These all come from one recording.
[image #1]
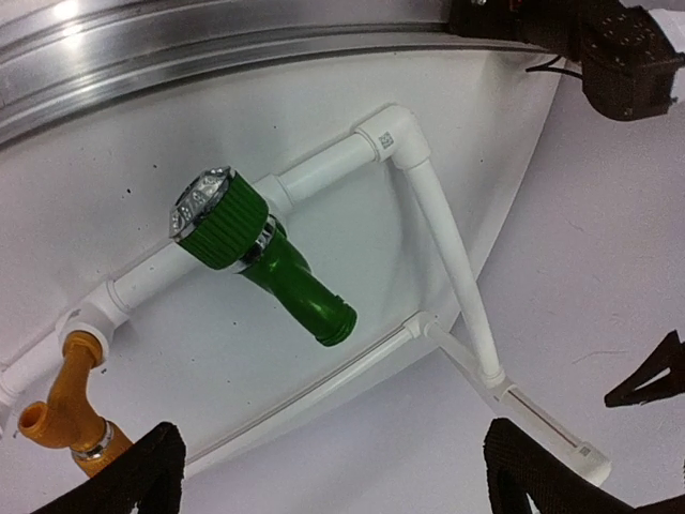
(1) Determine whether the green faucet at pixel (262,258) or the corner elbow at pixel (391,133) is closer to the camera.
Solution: The green faucet.
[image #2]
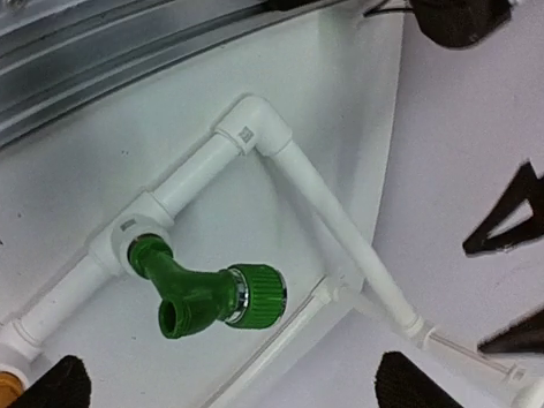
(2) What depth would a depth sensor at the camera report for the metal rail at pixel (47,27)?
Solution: 17.3 cm.
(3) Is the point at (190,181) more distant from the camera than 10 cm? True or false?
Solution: True.
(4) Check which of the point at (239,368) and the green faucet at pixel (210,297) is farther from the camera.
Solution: The point at (239,368).
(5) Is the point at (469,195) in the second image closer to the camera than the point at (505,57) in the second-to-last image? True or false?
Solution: False.
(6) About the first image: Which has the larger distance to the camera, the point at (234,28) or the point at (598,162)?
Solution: The point at (598,162).
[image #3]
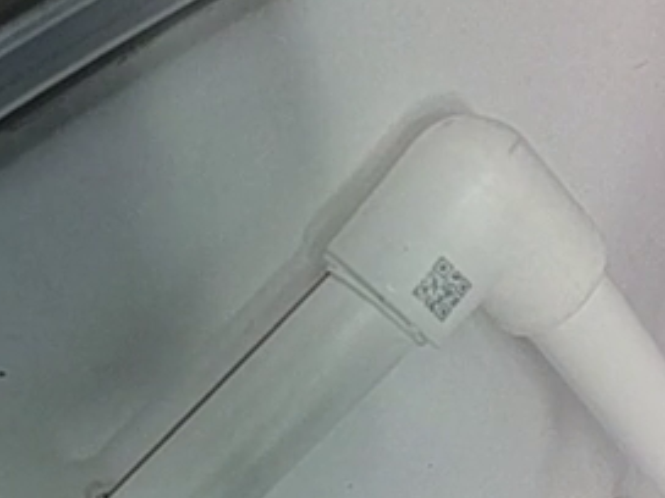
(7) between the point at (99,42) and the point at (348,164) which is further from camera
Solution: The point at (348,164).
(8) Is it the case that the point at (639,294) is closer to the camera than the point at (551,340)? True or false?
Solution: False.
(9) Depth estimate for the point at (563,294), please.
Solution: 18.4 cm.
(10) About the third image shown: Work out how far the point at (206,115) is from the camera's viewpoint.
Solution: 15.2 cm.
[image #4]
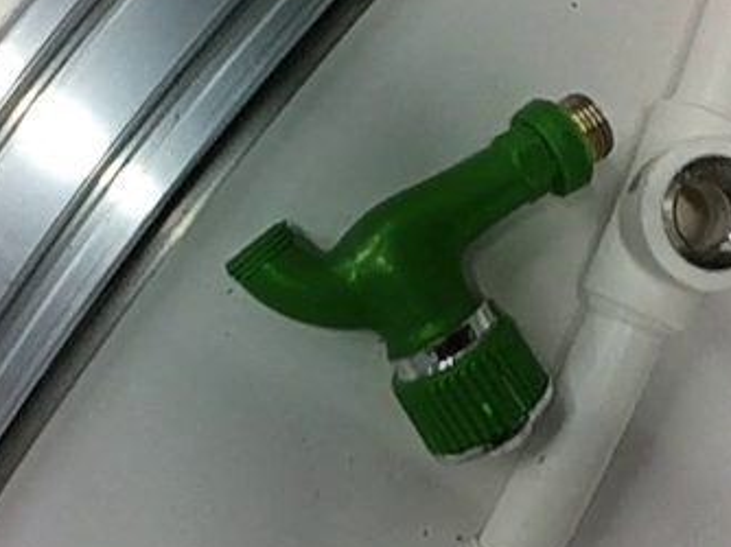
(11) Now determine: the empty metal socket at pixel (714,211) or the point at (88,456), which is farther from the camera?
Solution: The point at (88,456).
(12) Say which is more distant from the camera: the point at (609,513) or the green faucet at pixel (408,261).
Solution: The point at (609,513).
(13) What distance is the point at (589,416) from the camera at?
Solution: 20.4 cm.
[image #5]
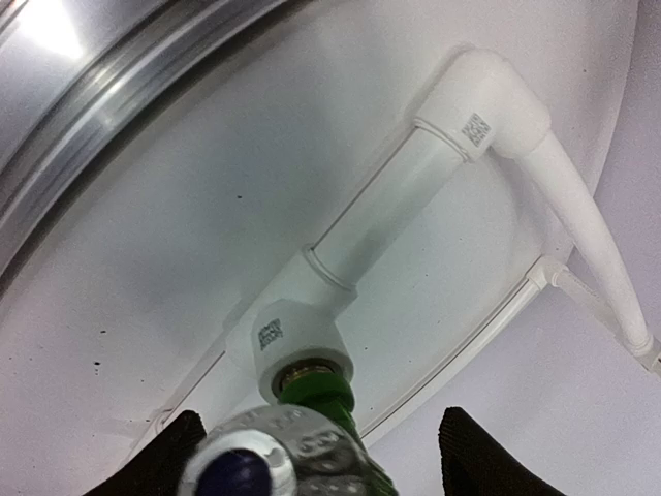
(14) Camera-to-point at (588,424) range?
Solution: 51.8 cm.
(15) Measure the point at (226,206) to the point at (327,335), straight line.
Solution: 6.2 cm.
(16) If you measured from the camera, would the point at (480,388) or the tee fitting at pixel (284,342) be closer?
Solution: The tee fitting at pixel (284,342).
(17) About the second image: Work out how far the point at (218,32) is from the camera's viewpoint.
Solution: 26.1 cm.
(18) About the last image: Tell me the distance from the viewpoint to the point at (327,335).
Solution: 13.4 cm.
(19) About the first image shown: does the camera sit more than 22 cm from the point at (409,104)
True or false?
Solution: True.
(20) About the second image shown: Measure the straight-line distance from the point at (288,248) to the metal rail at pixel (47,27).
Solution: 40.0 cm.
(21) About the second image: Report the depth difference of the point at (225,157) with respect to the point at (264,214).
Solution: -13.3 cm.
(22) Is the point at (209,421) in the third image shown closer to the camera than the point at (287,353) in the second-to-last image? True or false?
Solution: True.
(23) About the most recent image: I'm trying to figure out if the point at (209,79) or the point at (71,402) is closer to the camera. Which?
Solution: The point at (209,79).
